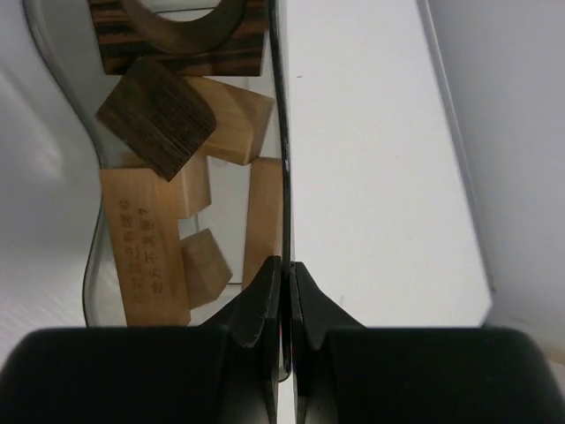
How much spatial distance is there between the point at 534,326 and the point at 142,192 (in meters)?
0.81

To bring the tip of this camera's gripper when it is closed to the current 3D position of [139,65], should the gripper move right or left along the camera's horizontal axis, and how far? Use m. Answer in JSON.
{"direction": "left", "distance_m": 0.049}

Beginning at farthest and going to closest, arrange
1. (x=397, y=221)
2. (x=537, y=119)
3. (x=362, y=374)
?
(x=537, y=119) → (x=397, y=221) → (x=362, y=374)

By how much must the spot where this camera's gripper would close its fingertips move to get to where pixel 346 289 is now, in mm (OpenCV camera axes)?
(63, 55, 216)

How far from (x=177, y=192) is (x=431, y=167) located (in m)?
0.38

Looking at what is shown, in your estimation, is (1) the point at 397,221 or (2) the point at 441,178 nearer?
(1) the point at 397,221

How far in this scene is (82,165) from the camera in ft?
0.66

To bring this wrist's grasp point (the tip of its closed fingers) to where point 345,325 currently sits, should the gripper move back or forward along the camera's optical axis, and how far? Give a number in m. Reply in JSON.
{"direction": "back", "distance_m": 0.071}

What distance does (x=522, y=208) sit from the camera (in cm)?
53.4

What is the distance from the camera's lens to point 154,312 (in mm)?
136

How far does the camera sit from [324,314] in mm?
85

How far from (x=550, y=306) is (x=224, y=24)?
74.5cm

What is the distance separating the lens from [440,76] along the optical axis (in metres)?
0.43

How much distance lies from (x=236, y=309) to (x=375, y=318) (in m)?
0.35

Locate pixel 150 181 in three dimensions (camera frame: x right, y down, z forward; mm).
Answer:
(-50, -13, 125)

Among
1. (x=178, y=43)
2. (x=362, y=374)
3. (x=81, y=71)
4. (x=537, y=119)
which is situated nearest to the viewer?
(x=362, y=374)

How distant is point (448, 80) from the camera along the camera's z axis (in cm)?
48.1

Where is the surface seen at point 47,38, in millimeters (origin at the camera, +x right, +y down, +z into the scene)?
(-130, -96, 185)

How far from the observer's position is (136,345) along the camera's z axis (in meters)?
0.03

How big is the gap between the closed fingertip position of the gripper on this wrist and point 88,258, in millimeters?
134

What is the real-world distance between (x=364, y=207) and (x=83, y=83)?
268 mm

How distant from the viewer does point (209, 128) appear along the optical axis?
12.5cm

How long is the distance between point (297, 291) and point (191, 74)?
3.41 inches

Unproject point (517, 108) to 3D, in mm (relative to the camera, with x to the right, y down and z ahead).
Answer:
(297, -140, 446)

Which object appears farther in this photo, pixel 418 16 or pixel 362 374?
pixel 418 16

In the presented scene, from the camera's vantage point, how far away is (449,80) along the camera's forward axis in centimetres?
47.9

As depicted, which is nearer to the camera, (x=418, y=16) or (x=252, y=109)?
(x=252, y=109)
